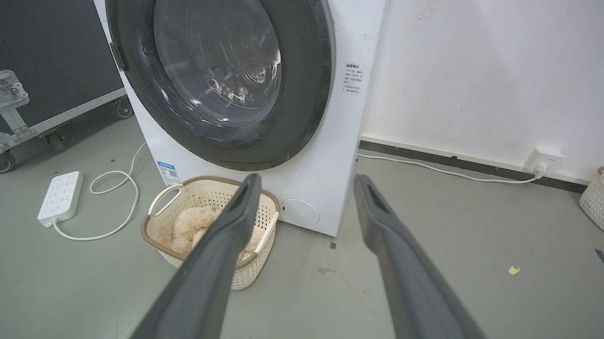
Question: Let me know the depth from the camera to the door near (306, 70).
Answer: Approximately 37.9 centimetres

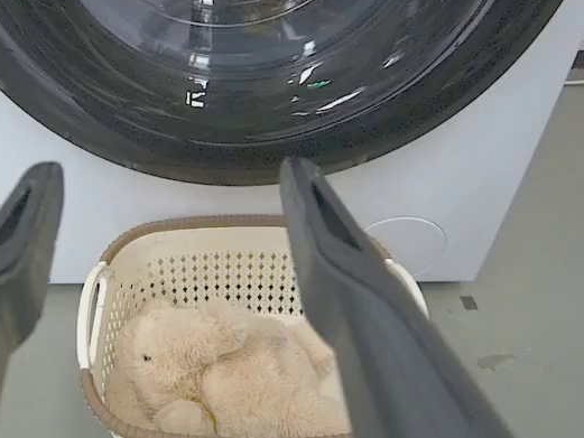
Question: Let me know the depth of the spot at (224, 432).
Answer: Approximately 52.3 centimetres

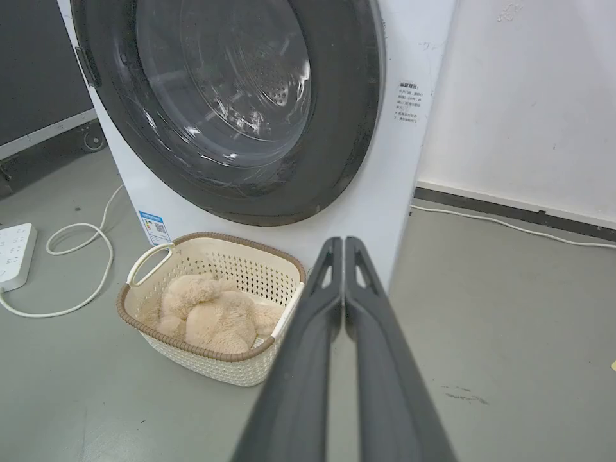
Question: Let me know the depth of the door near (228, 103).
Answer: Approximately 54.7 centimetres

